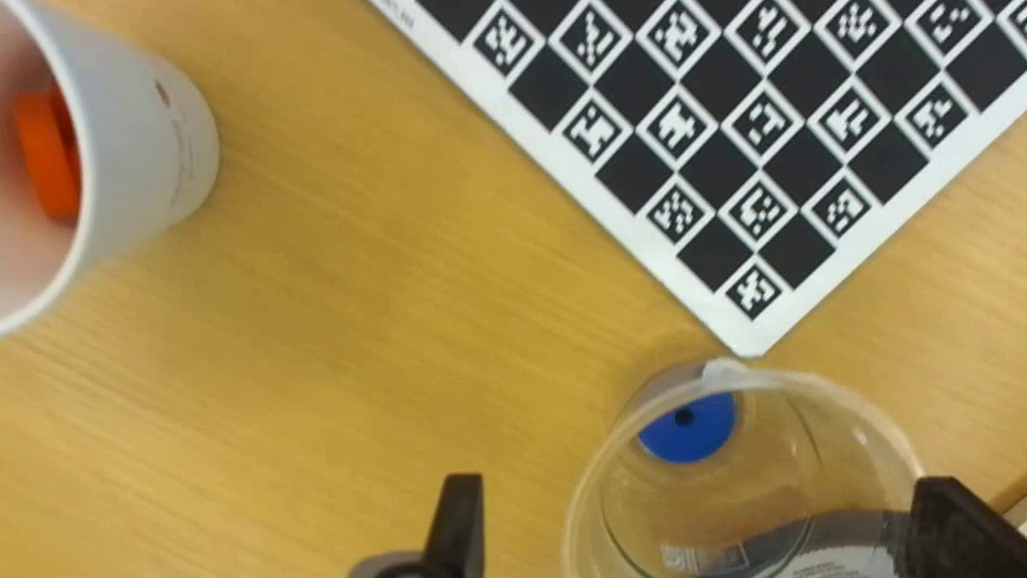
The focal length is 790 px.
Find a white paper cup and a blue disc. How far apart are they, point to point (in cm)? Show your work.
White paper cup: pixel (135, 152), depth ≈ 20.0 cm
Blue disc: pixel (694, 439), depth ≈ 30.5 cm
Offset in the image plane ≈ 17.8 cm
Depth offset = 30.5 − 20.0 = 10.5 cm
Straight-line distance = √(offset in the image plane² + depth offset²) = √(17.8² + 10.5²) = 20.7 cm
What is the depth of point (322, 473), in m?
0.315
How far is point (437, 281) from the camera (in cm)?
29.2
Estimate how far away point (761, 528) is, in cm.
30.6
